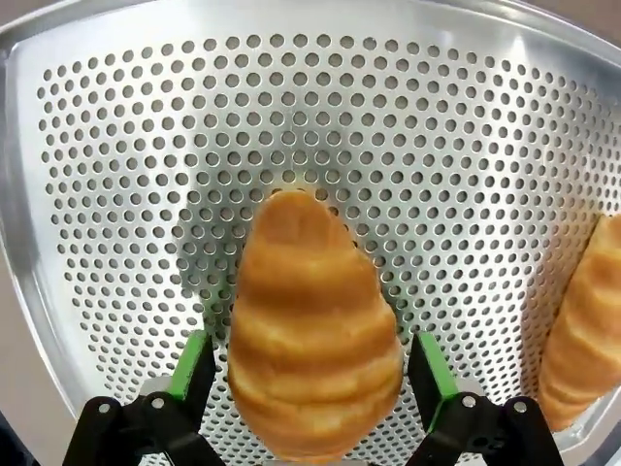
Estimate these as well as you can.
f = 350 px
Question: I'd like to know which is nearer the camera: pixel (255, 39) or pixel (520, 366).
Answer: Pixel (255, 39) is closer.

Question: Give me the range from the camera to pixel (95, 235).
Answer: That's 131mm.

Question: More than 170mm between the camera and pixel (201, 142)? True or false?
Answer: False.

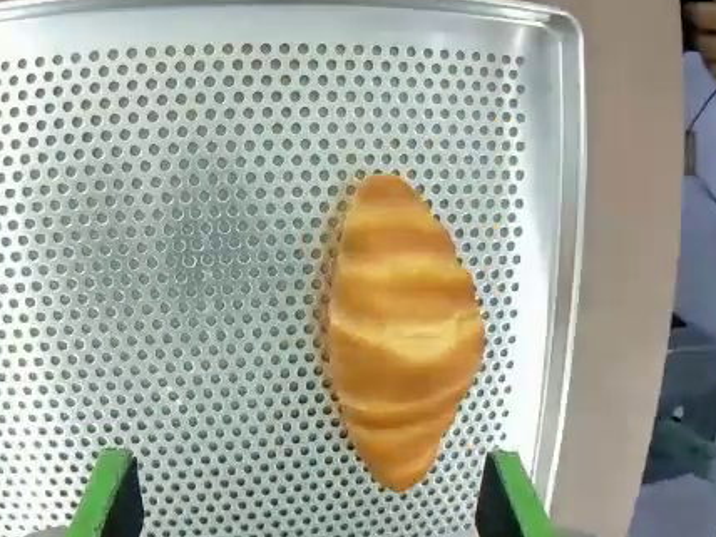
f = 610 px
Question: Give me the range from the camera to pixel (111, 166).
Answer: That's 243mm.

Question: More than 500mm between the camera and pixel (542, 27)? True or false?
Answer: False.

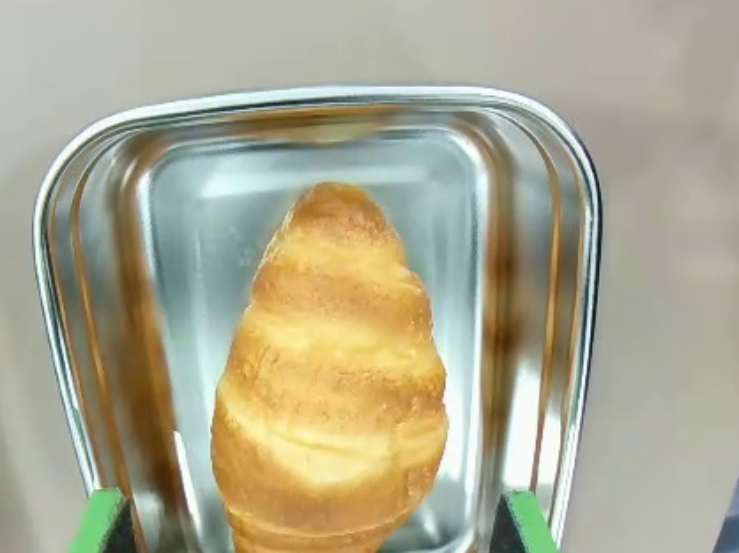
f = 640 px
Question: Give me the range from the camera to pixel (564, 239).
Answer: That's 154mm.

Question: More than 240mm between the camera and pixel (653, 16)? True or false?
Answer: False.

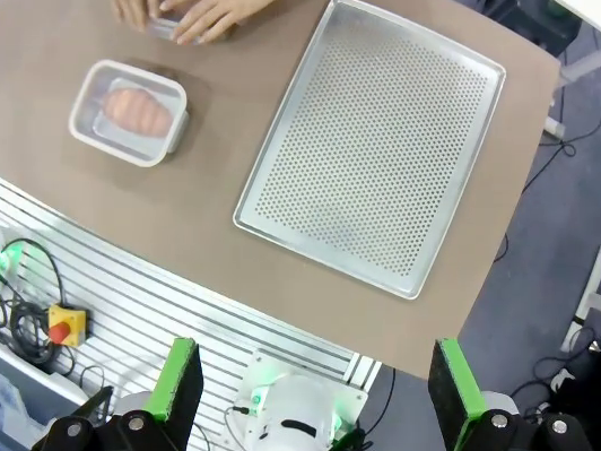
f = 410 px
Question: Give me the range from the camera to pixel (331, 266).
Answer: That's 613mm.

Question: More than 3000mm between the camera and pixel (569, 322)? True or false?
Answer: False.

